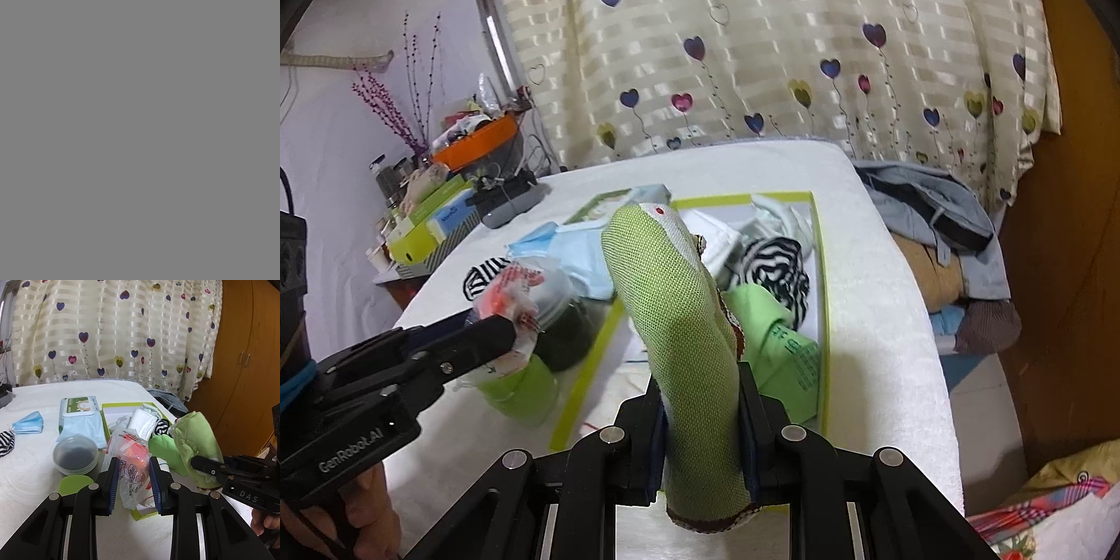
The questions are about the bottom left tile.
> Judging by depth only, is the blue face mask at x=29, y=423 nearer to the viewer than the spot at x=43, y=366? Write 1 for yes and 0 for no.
1
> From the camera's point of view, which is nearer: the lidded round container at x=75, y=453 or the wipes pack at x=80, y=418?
Should be the lidded round container.
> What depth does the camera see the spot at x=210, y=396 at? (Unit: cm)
Its depth is about 93.6 cm.
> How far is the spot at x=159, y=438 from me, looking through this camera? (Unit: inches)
The camera is 10.3 in from the spot at x=159, y=438.
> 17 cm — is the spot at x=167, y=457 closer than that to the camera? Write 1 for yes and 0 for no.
0
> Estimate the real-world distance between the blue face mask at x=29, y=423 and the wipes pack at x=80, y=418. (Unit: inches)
~5.9 in
